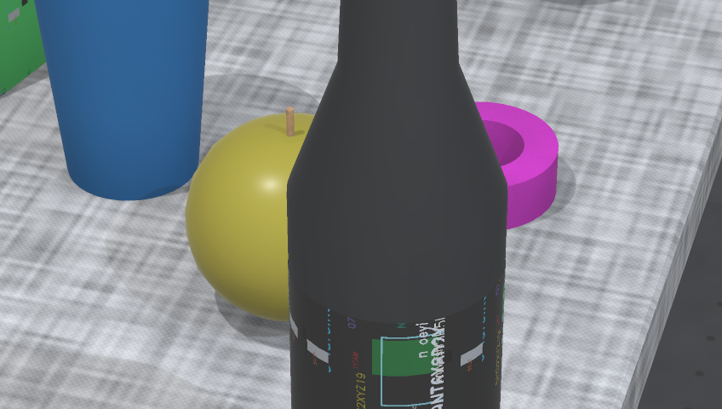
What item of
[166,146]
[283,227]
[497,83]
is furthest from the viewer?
[497,83]

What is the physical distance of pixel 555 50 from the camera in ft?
3.281

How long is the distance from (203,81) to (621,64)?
0.591ft

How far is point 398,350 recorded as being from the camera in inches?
26.50

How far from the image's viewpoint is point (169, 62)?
2.894 feet

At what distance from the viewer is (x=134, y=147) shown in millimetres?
900

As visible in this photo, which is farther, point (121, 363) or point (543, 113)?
point (543, 113)

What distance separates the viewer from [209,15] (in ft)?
3.356

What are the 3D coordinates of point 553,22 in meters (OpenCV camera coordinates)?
(0.078, -0.074, 1.018)

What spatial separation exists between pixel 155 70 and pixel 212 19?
14.4cm

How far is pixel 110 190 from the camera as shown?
91.3 centimetres

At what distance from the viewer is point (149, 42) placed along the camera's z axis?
0.872m

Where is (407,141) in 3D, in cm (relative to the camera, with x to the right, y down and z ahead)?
(1.2, -1.6, 64.7)

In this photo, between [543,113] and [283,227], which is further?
[543,113]

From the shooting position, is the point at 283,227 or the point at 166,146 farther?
the point at 166,146

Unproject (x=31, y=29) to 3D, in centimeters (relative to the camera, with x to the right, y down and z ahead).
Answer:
(-12.8, -6.8, 97.6)

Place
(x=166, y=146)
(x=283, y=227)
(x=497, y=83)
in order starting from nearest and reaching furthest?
(x=283, y=227) → (x=166, y=146) → (x=497, y=83)

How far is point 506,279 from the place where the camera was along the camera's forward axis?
0.875 metres

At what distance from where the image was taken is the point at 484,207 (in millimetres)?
663

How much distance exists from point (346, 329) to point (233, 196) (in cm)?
15.5

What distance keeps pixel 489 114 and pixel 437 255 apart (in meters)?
0.275

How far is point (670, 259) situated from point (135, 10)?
207 mm

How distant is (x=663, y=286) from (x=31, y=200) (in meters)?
0.231
